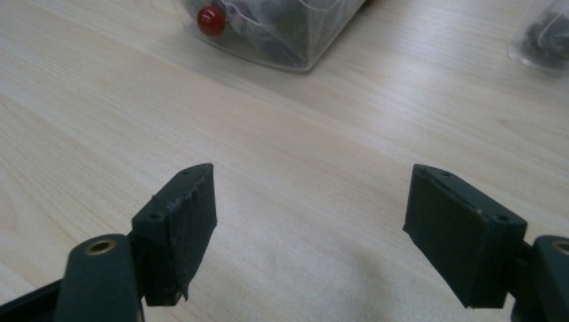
the surface at (511,172) / the surface at (126,188) distance - 8 inches
the surface at (79,156) distance from lens - 6 inches
closer one (the surface at (126,188), the surface at (261,93)) - the surface at (126,188)
